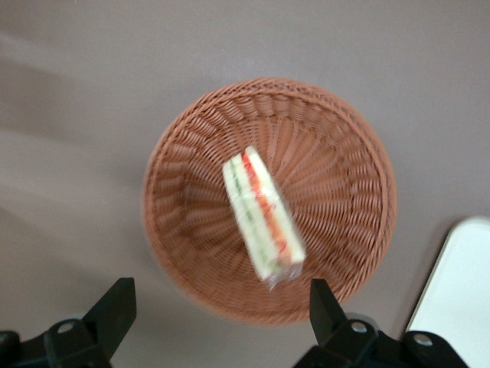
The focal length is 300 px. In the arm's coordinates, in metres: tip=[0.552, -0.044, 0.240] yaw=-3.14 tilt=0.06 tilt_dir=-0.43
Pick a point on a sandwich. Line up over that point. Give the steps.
Sandwich: pixel (264, 212)
Where the gripper would land: (241, 218)
Offset right in the image ≈ 0.024 m
Offset up in the image ≈ 0.007 m
Image right, in the arm's axes = (cos(yaw), sin(yaw)) = (cos(-3.14), sin(-3.14)) = (-1.000, -0.002)
Image up, in the arm's axes = (-sin(yaw), cos(yaw)) = (0.002, -1.000)
Move = offset right * image right + offset up * image up = 0.024 * (-1.000, -0.002) + 0.007 * (0.002, -1.000) = (-0.024, -0.007) m
Target = tip + move = (0.552, -0.044) + (-0.024, -0.007) = (0.528, -0.051) m
Distance to move = sqrt((-0.024)^2 + (-0.007)^2) = 0.025 m
Lined up already (within 0.02 m)? 0.025 >= 0.02, so no
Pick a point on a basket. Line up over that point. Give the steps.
Basket: pixel (337, 130)
Where the gripper would land: (241, 218)
Offset right in the image ≈ 0.108 m
Offset up in the image ≈ 0.091 m
Image right, in the arm's axes = (cos(yaw), sin(yaw)) = (cos(-3.14), sin(-3.14)) = (-1.000, -0.002)
Image up, in the arm's axes = (-sin(yaw), cos(yaw)) = (0.002, -1.000)
Move = offset right * image right + offset up * image up = 0.108 * (-1.000, -0.002) + 0.091 * (0.002, -1.000) = (-0.108, -0.091) m
Target = tip + move = (0.552, -0.044) + (-0.108, -0.091) = (0.444, -0.135) m
Distance to move = sqrt((-0.108)^2 + (-0.091)^2) = 0.141 m
Lined up already (within 0.02 m)? 0.141 >= 0.02, so no
